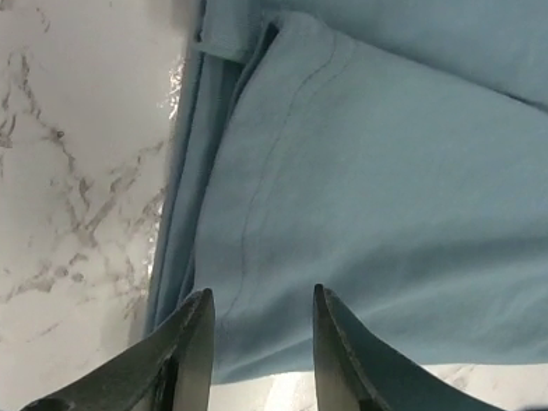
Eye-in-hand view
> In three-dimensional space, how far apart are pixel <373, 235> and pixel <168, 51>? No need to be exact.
roughly 0.10 meters
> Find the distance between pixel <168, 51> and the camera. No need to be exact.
roughly 0.15 meters
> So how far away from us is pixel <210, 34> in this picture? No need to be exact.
roughly 0.15 meters
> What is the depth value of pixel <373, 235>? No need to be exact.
roughly 0.21 meters
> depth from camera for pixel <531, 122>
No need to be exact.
roughly 0.21 meters
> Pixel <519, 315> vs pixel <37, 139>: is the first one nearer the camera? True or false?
false
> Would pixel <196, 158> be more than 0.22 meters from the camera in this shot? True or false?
false
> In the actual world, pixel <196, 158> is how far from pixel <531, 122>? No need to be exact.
roughly 0.13 meters
